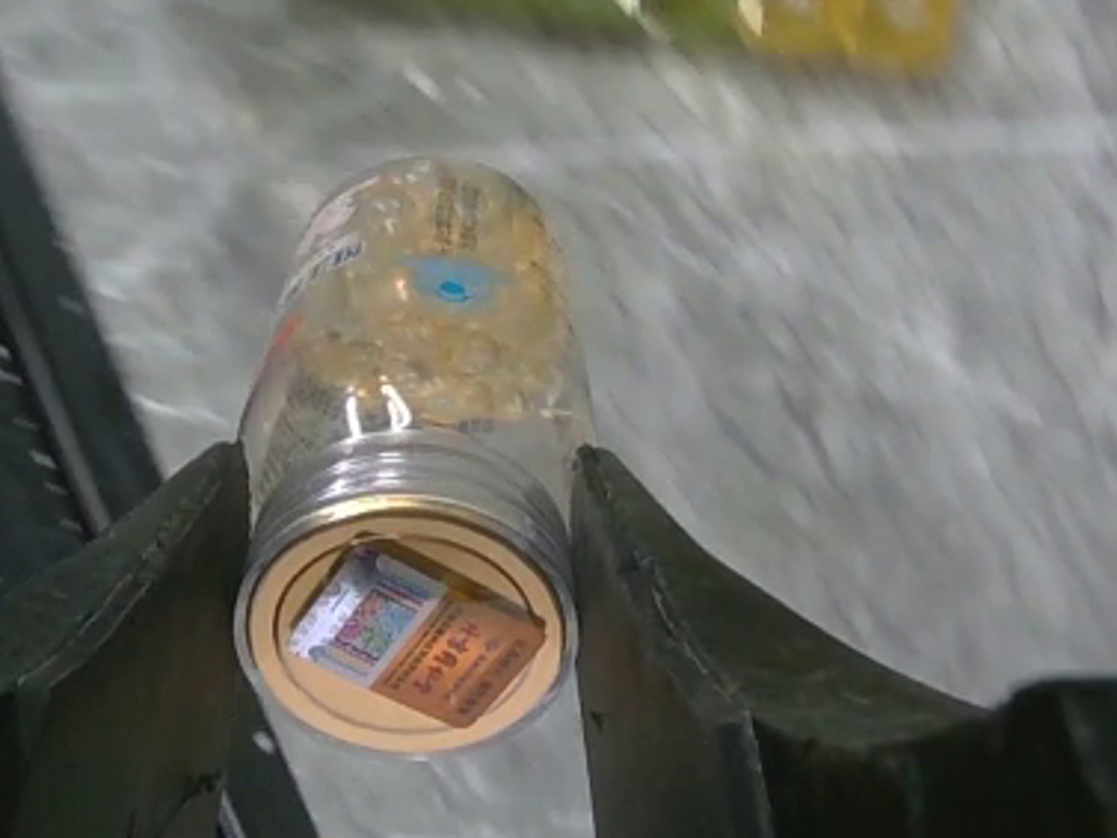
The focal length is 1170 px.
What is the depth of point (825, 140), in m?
0.356
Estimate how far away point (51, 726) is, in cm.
7.5
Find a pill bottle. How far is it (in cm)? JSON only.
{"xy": [419, 419], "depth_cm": 13.8}
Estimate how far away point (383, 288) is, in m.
0.158
